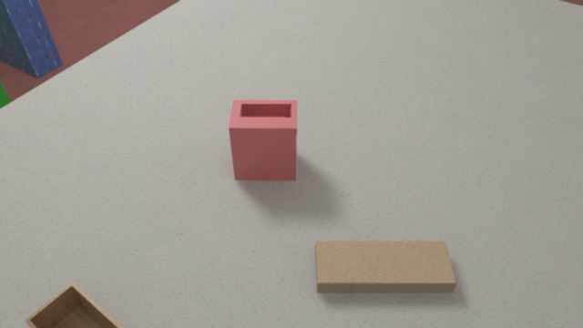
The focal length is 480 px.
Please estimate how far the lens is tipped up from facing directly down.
Approximately 44°.
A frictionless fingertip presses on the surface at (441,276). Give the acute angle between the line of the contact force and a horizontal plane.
Approximately 90°.
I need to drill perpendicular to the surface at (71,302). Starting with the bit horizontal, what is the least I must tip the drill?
Approximately 0°.
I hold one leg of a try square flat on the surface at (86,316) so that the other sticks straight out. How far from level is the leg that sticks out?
Approximately 90°.
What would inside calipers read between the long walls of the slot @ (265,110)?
Approximately 22mm.
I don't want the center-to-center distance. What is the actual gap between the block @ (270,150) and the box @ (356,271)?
Approximately 96mm.
